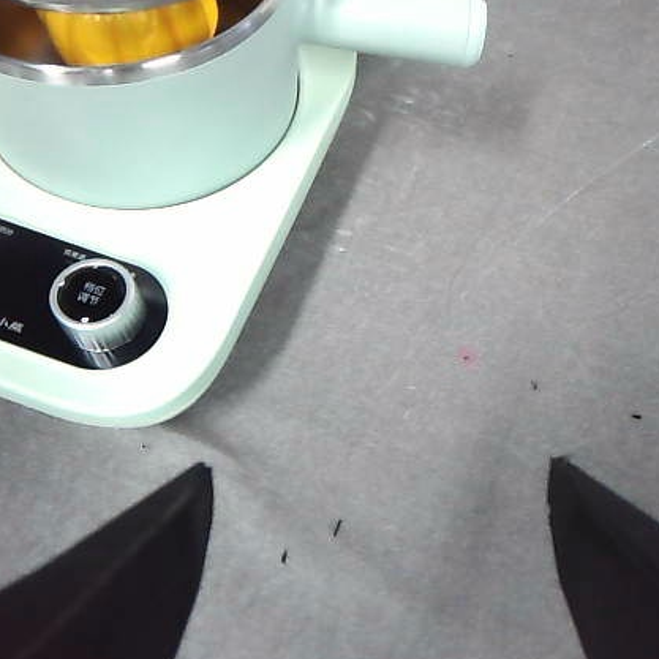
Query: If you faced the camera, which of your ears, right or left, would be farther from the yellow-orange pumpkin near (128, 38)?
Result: left
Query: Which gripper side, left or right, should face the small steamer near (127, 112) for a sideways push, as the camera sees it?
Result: left
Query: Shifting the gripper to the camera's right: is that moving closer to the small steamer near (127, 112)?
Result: no
